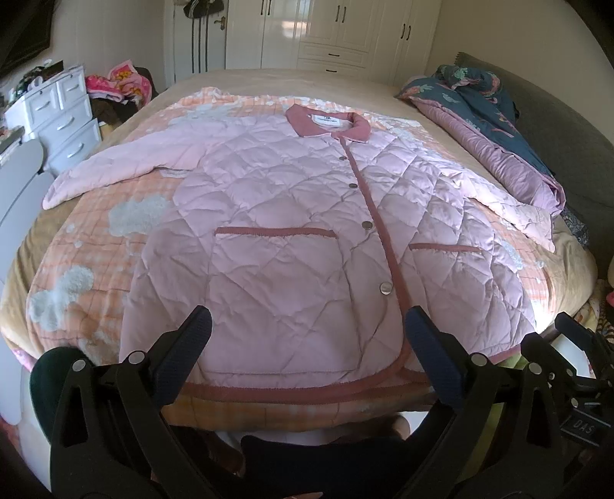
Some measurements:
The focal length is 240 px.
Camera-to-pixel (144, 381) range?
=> Around 5.2 cm.
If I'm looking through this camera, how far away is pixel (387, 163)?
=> Around 45.7 cm.
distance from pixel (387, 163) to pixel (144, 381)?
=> Around 50.8 cm.
